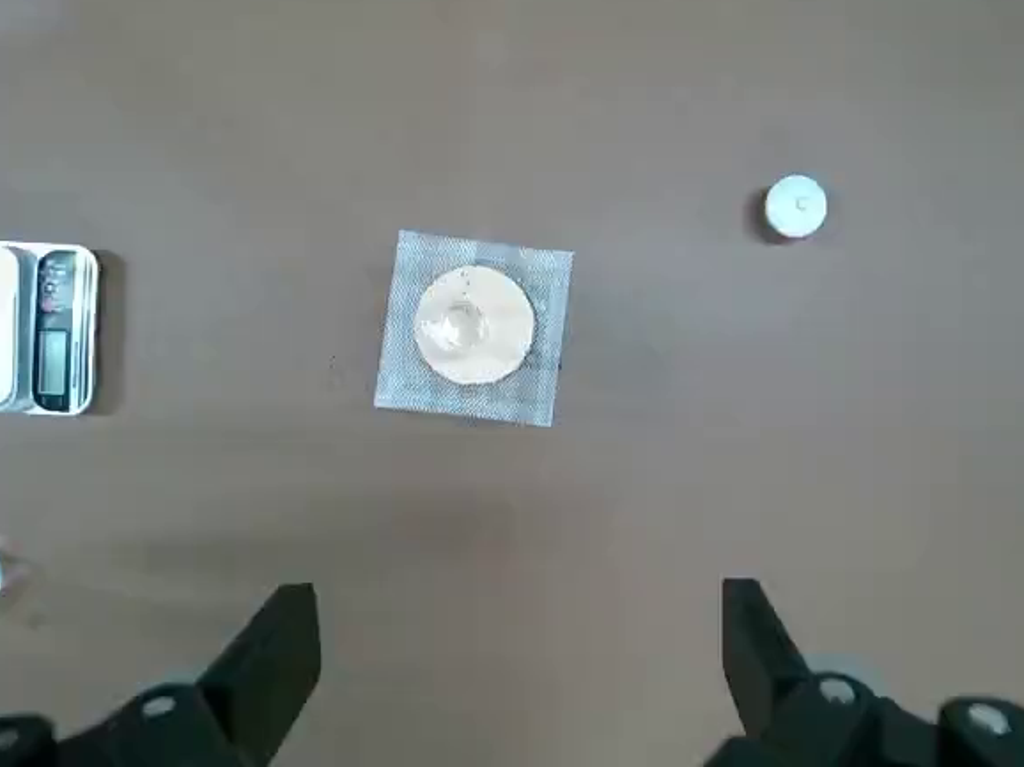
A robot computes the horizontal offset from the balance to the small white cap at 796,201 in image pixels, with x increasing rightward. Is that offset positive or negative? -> positive
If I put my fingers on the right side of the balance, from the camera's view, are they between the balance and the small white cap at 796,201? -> yes
